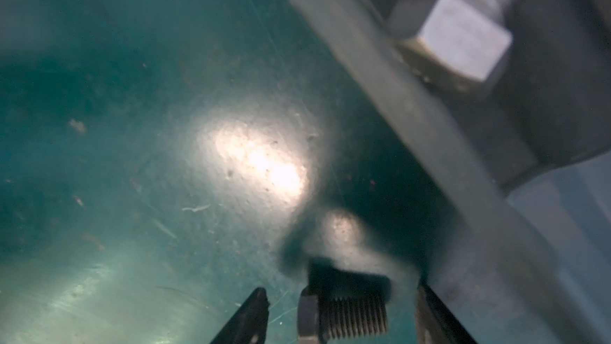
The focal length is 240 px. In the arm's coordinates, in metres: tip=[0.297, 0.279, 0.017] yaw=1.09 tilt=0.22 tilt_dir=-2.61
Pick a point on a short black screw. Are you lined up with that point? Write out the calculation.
Short black screw: at (341, 320)
Spot straight below the gripper: (335, 307)
Offset right in the image ≈ 0.003 m
Offset up in the image ≈ 0.001 m
Image right, in the arm's axes = (cos(yaw), sin(yaw)) = (cos(1.09), sin(1.09)) = (0.462, 0.887)
Image up, in the arm's axes = (-sin(yaw), cos(yaw)) = (-0.887, 0.462)
Move = offset right × image right + offset up × image up = 0.003 × (0.462, 0.887) + 0.001 × (-0.887, 0.462) = (0.000, 0.003) m
New position = tip + move = (0.297, 0.279) + (0.000, 0.003) = (0.297, 0.282) m
Length of the move = √(0.000² + 0.003²) = 0.003 m
Lined up (within 0.02 m)? 0.003 < 0.02, so yes
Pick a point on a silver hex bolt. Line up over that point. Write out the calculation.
Silver hex bolt: at (454, 43)
Spot straight below the gripper: (335, 307)
Offset right in the image ≈ 0.025 m
Offset up in the image ≈ 0.086 m
Image right, in the arm's axes = (cos(yaw), sin(yaw)) = (cos(1.09), sin(1.09)) = (0.462, 0.887)
Image up, in the arm's axes = (-sin(yaw), cos(yaw)) = (-0.887, 0.462)
Move = offset right × image right + offset up × image up = 0.025 × (0.462, 0.887) + 0.086 × (-0.887, 0.462) = (-0.065, 0.062) m
New position = tip + move = (0.297, 0.279) + (-0.065, 0.062) = (0.232, 0.341) m
Length of the move = √((-0.065)² + 0.062²) = 0.090 m
Lined up before the move (within 0.02 m)? 0.090 ≥ 0.02, so no
